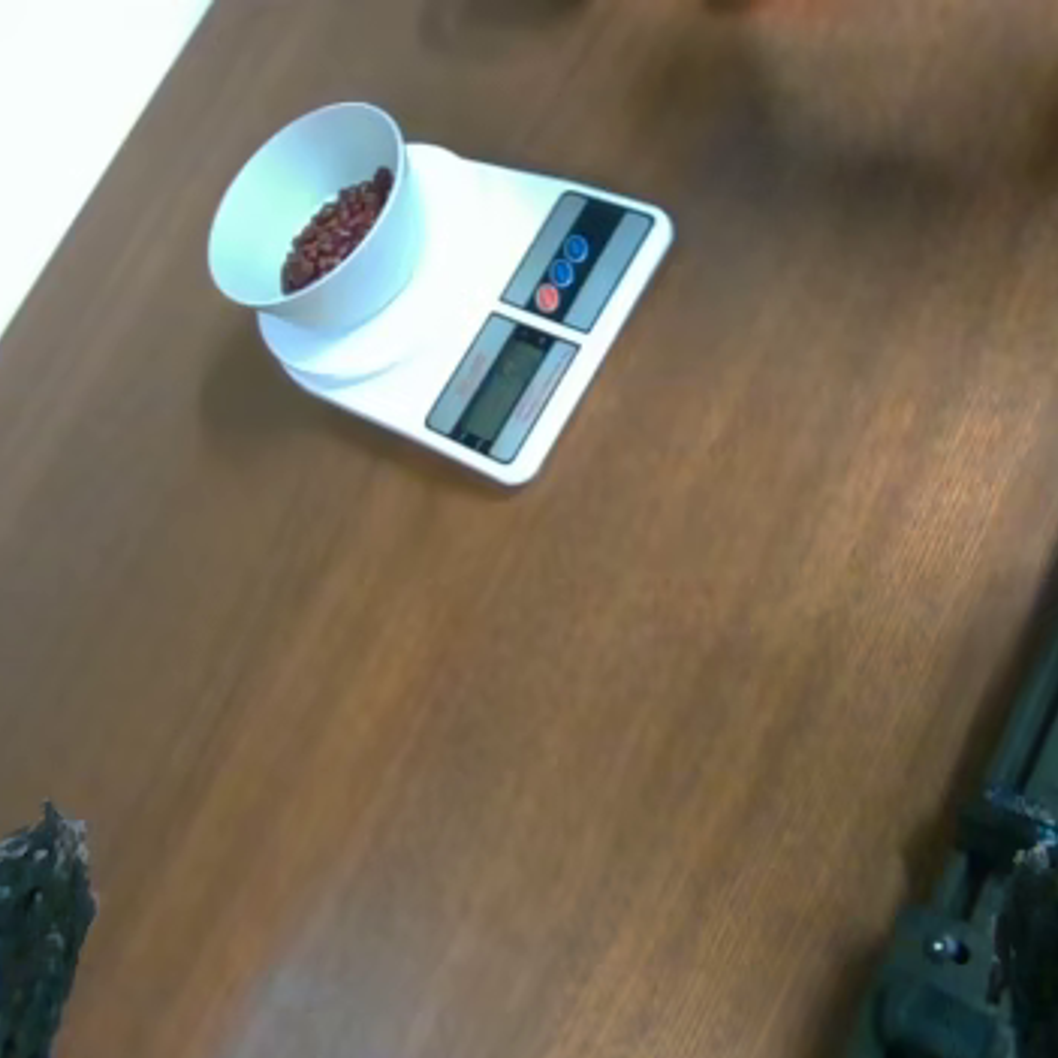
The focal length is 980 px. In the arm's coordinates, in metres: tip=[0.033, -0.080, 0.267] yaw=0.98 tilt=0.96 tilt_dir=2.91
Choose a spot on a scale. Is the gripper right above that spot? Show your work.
Scale: pixel (468, 366)
Going straight down, the gripper lands at: (933, 957)
Offset right in the image ≈ -0.176 m
Offset up in the image ≈ 0.268 m
Image right, in the arm's axes = (cos(yaw), sin(yaw)) = (cos(0.98), sin(0.98)) = (0.557, 0.830)
Image up, in the arm's axes = (-sin(yaw), cos(yaw)) = (-0.830, 0.557)
Move = offset right × image right + offset up × image up = -0.176 × (0.557, 0.830) + 0.268 × (-0.830, 0.557) = (-0.320, 0.003) m
New position = tip + move = (0.033, -0.080) + (-0.320, 0.003) = (-0.287, -0.077) m
Length of the move = √((-0.320)² + 0.003²) = 0.320 m
Lined up (within 0.02 m)? 0.320 ≥ 0.02, so no
